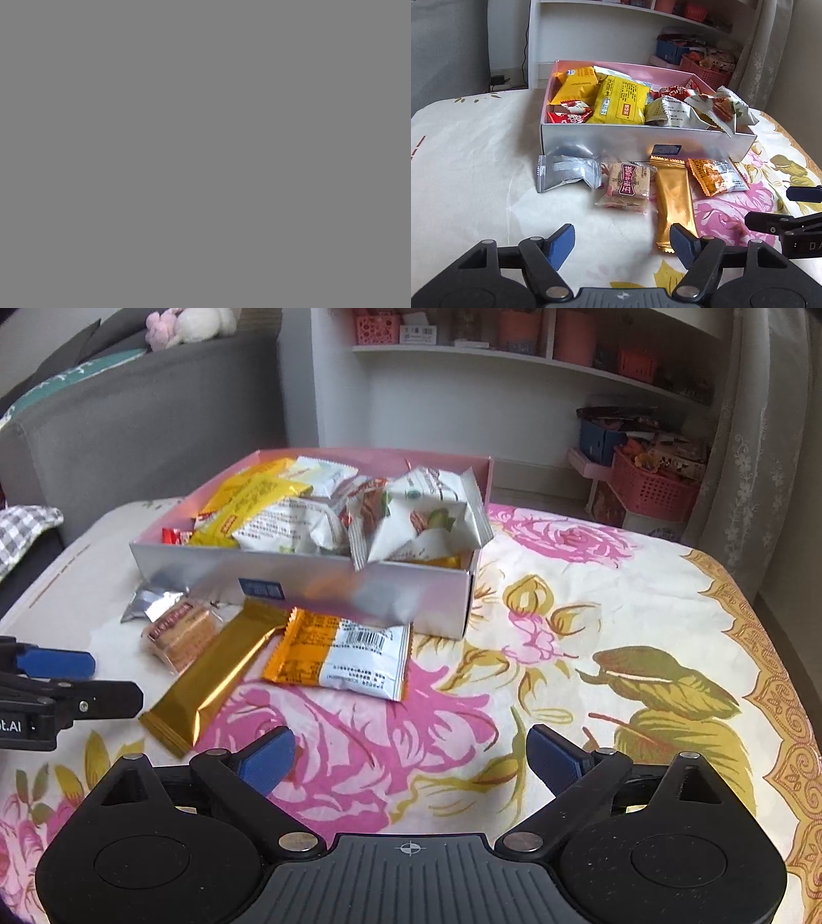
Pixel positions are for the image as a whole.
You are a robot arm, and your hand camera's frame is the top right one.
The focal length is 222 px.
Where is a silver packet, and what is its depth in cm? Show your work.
Pixel: (567, 173)
Endpoints: (536, 173), (600, 171)
Size in the image = sqrt((600 - 536)^2 + (173 - 171)^2) = 64 px
Real size: about 6.0 cm
Depth = focal length * real size / size in the image = 222 * 6.0 / 64 = 20.8 cm
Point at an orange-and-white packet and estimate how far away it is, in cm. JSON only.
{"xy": [718, 176], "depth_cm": 22.2}
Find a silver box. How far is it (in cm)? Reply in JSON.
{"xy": [624, 141], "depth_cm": 20.8}
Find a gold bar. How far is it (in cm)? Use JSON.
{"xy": [674, 200], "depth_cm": 19.3}
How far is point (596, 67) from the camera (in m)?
0.312
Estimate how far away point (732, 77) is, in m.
0.800
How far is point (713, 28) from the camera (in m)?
0.853
